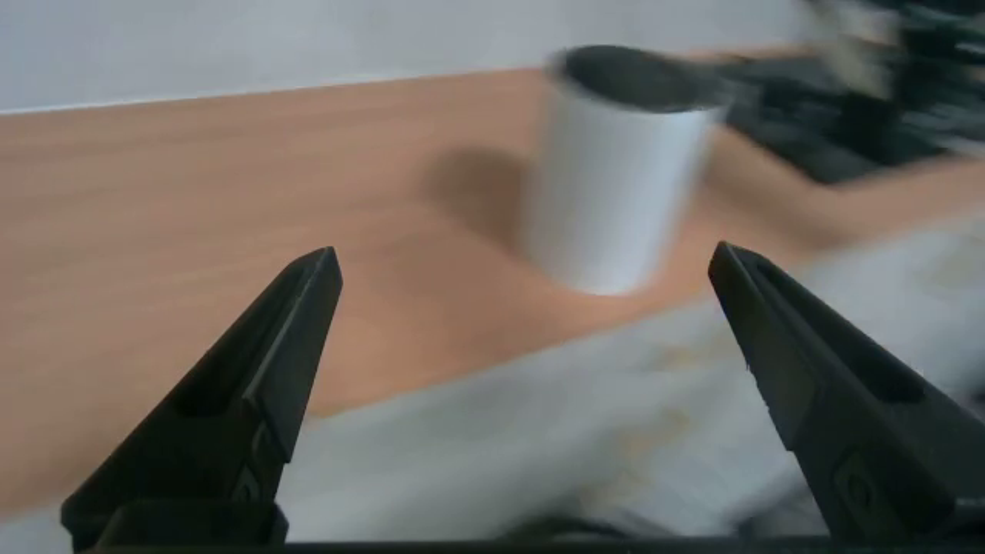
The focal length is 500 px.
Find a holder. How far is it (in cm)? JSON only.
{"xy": [616, 170], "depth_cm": 41.4}
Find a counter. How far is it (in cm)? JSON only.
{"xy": [231, 202], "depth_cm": 56.1}
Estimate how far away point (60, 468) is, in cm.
33.5
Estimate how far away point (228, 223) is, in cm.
53.4
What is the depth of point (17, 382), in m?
0.378
